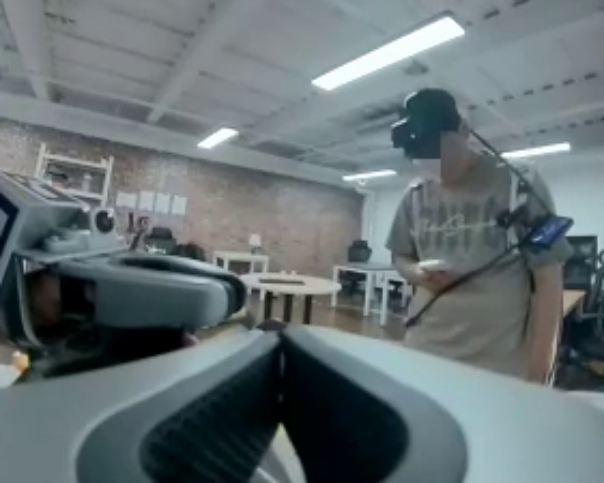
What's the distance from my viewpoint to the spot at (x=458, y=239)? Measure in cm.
about 91.4 cm

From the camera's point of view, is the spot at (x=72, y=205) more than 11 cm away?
yep

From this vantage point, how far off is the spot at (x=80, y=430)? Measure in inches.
about 2.0 in

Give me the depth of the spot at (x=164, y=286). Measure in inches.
about 6.4 in

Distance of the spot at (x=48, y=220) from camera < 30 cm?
yep

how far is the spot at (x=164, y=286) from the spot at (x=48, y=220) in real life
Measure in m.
about 0.098 m

